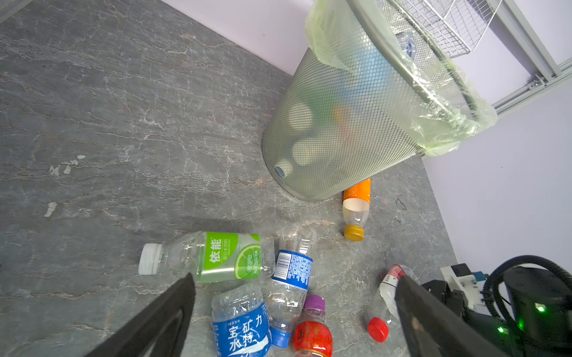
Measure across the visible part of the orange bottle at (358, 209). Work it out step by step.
Actual size ≈ 5.5 cm
Endpoints: (343, 208), (369, 210)
Apparent size = √((369 − 343)² + (210 − 208)²) = 26 px
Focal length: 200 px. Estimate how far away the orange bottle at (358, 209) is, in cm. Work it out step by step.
Distance = focal length × actual size ÷ apparent size = 200 × 5.5 ÷ 26 = 42.3 cm
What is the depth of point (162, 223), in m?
0.285
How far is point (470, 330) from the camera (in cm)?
6.3
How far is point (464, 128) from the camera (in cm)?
21.1
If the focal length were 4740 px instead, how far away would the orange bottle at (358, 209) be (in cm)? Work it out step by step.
Distance = focal length × actual size ÷ apparent size = 4740 × 5.5 ÷ 26 = 1002.7 cm
